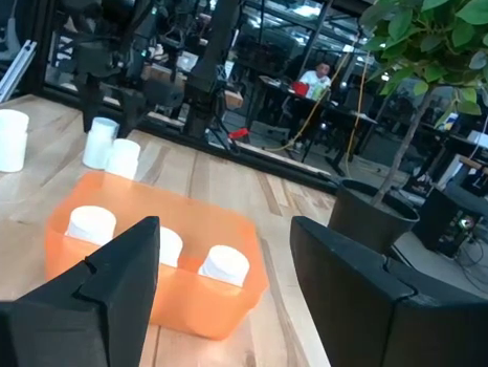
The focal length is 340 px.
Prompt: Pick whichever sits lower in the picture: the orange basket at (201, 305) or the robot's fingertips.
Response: the orange basket at (201, 305)

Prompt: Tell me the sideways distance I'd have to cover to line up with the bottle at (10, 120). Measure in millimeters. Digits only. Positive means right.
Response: -237

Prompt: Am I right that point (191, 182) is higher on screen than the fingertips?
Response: yes

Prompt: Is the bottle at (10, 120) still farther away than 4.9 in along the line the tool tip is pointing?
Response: yes

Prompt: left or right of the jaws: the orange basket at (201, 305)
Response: left

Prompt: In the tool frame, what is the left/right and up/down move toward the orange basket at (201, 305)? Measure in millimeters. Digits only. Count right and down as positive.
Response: [-11, 139]

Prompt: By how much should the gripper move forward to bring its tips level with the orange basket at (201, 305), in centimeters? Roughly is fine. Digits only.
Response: 13

